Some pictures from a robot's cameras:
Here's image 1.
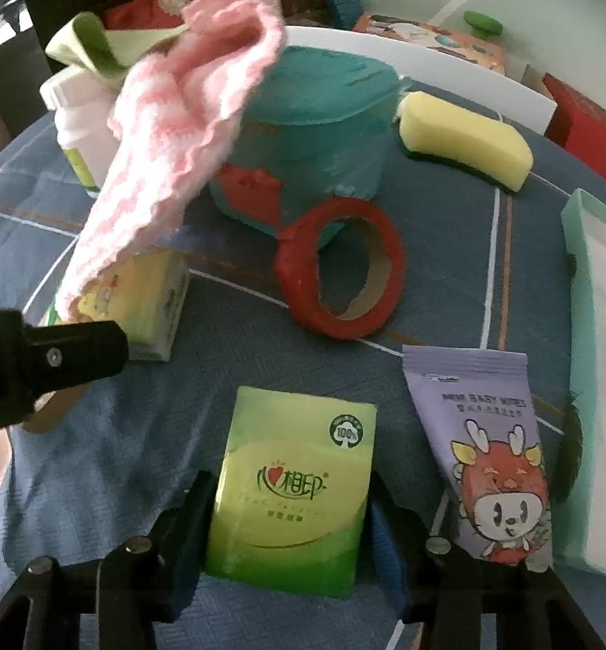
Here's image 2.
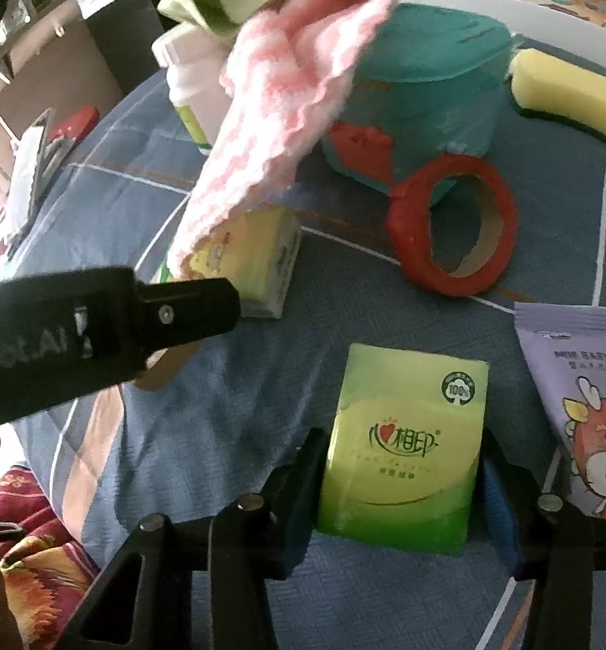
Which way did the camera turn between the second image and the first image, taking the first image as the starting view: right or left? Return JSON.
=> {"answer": "left"}
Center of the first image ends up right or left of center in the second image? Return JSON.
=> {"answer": "right"}
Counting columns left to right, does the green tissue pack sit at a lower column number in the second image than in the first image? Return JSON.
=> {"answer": "no"}
